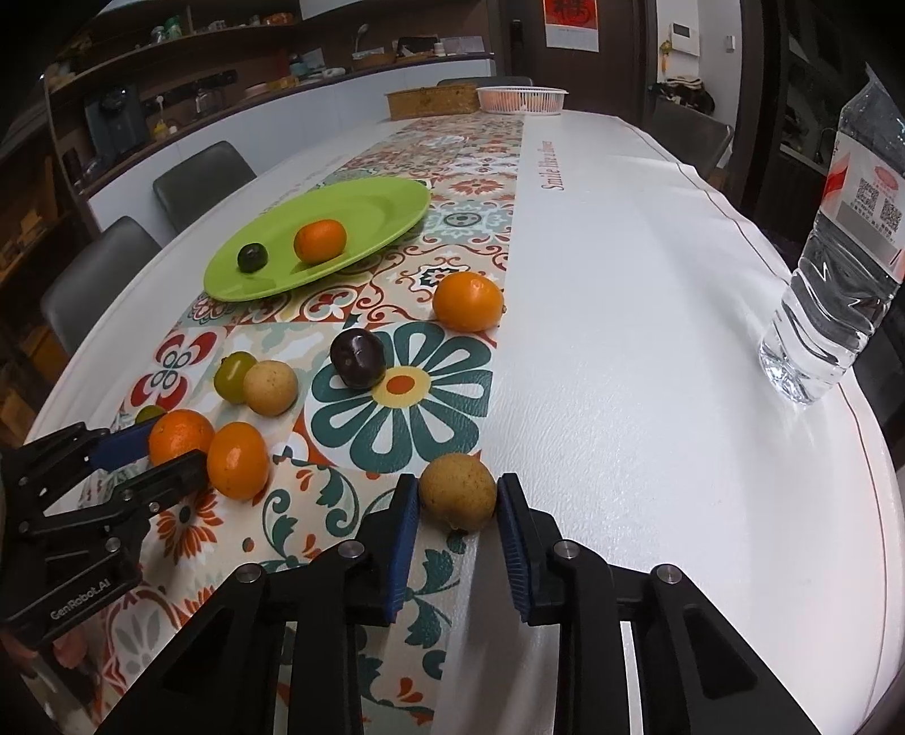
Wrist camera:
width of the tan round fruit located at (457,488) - 2.6 cm
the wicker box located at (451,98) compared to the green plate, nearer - the green plate
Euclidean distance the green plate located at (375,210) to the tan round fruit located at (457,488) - 28.2 cm
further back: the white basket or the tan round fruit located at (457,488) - the white basket
